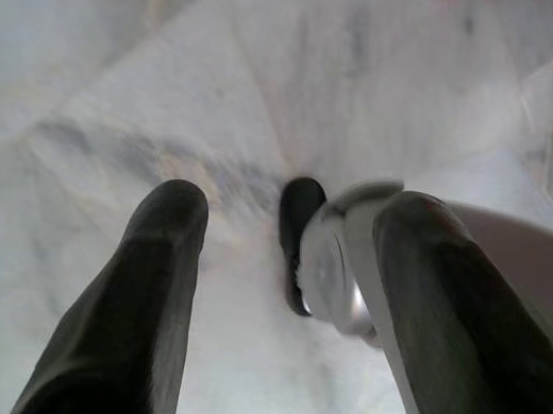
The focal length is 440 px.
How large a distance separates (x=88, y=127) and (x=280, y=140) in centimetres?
28.6

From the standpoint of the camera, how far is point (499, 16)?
670 millimetres

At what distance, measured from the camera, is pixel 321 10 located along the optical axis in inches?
25.57

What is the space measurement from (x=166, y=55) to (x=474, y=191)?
20.05 inches

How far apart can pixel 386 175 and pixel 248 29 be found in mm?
303

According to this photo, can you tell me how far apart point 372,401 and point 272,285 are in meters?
0.23

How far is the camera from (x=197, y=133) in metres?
0.64

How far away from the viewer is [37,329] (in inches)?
24.90

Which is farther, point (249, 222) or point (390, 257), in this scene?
point (249, 222)

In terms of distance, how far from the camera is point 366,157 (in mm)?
657

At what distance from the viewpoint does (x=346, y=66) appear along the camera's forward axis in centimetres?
65.3

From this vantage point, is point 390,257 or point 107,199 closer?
point 390,257

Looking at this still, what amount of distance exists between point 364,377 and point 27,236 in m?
0.55

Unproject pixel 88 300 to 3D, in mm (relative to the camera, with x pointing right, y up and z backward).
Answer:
(-28, -14, -63)

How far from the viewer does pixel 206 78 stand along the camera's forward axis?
25.13 inches

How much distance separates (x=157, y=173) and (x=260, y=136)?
16.1cm

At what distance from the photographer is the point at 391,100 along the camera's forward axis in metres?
0.66

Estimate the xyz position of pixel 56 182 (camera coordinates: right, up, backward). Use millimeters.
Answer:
(-328, 38, -630)

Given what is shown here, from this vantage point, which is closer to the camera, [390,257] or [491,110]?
[390,257]

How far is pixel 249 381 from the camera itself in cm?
64.8

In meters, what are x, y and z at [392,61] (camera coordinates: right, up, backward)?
(0.175, 0.222, -0.658)
